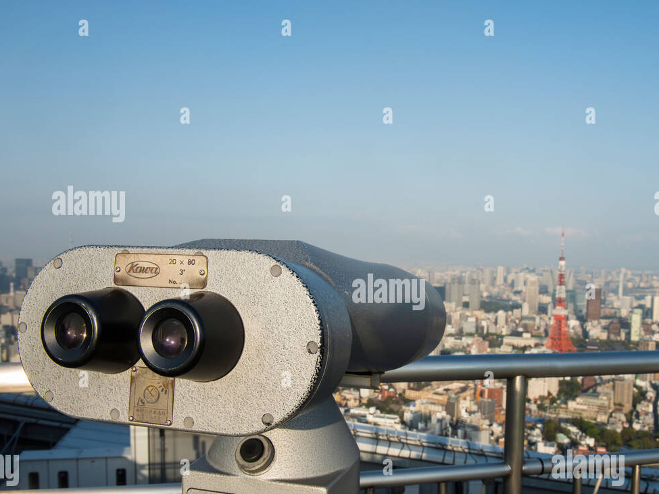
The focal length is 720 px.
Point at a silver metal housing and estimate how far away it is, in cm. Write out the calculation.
Pixel: (261, 370)
Edges: (19, 338), (348, 346)
Size in the image = sqrt((348 - 19)^2 + (346 - 338)^2) = 329 px
True size: about 29.2 cm
Depth = focal length * true size / size in the image = 720 * 29.2 / 329 = 63.9 cm
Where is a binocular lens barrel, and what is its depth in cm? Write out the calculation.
Pixel: (192, 337)
Edges: (138, 341), (244, 333)
Size in the image = sqrt((244 - 138)^2 + (341 - 333)^2) = 106 px
True size: about 9.1 cm
Depth = focal length * true size / size in the image = 720 * 9.1 / 106 = 61.8 cm
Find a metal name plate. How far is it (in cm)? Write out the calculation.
Pixel: (161, 269)
Edges: (115, 269), (207, 272)
Size in the image = sqrt((207 - 115)^2 + (272 - 269)^2) = 92 px
True size: about 8.5 cm
Depth = focal length * true size / size in the image = 720 * 8.5 / 92 = 66.5 cm
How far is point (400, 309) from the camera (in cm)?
79.4
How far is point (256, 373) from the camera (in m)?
0.627
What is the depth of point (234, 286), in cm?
63.3
